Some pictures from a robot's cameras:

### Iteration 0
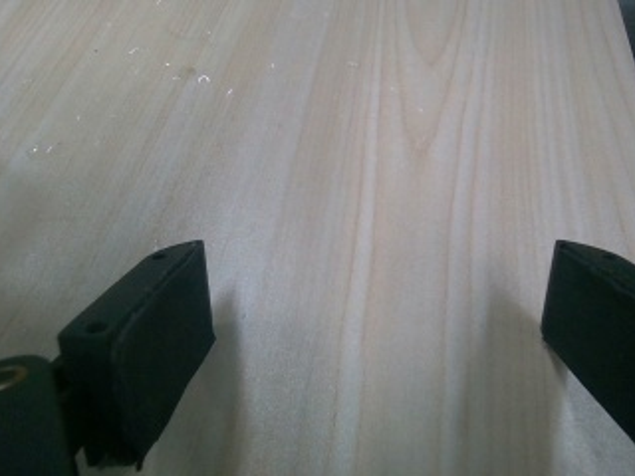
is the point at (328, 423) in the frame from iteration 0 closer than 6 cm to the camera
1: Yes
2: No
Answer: 2
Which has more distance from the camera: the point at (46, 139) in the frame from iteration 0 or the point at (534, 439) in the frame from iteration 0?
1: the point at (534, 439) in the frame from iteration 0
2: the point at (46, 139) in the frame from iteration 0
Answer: 2

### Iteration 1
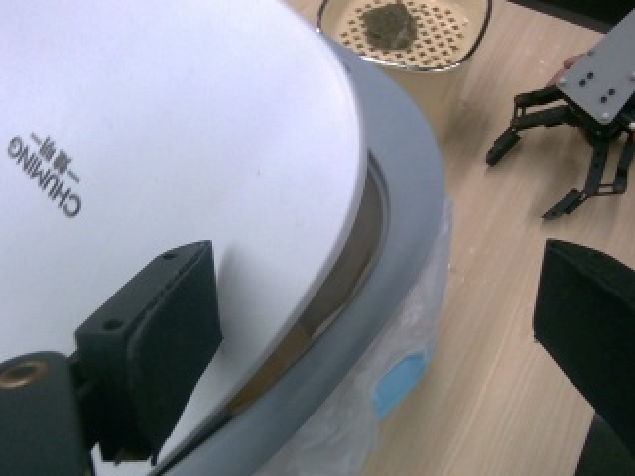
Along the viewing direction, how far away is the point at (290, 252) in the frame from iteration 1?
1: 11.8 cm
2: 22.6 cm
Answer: 1
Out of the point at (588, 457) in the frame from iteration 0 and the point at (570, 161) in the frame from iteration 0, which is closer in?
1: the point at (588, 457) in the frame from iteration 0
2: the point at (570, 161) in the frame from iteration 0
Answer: 1
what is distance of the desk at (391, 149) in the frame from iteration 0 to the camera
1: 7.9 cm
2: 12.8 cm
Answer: 2
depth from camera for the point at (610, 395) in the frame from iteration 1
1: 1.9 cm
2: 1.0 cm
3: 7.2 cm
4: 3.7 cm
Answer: 3
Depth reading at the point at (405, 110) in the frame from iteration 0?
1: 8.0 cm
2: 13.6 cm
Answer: 2
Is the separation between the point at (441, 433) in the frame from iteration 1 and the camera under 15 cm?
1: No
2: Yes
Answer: 1
